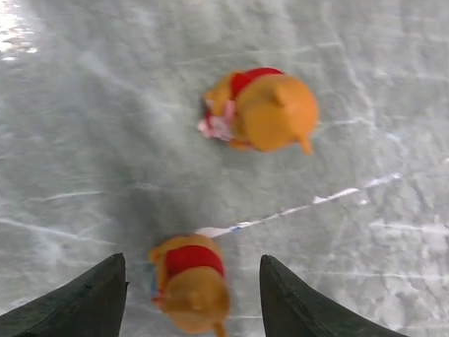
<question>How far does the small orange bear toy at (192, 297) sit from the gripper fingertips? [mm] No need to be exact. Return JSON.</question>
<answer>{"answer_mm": 16}</answer>
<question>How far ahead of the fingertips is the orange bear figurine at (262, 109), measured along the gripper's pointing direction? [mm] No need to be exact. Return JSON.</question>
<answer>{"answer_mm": 19}</answer>
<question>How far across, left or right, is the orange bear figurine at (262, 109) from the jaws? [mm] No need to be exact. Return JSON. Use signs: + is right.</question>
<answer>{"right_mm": 22}</answer>
